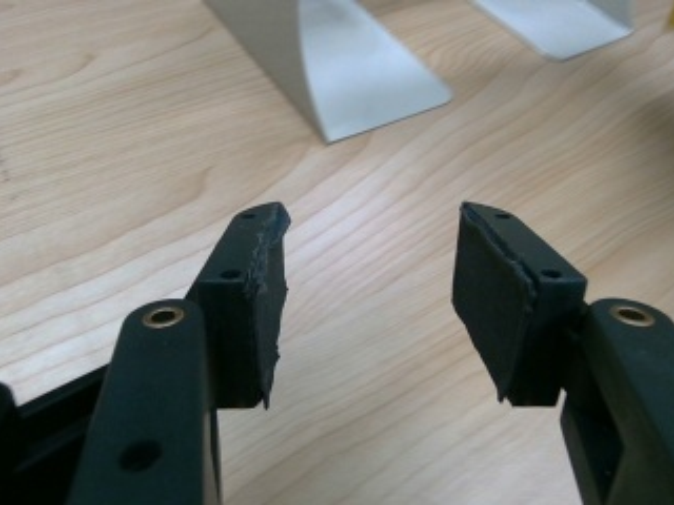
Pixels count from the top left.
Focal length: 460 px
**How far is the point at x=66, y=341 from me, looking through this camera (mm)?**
147 mm

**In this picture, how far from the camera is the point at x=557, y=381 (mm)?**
82 mm

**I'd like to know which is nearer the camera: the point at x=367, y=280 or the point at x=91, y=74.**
The point at x=367, y=280

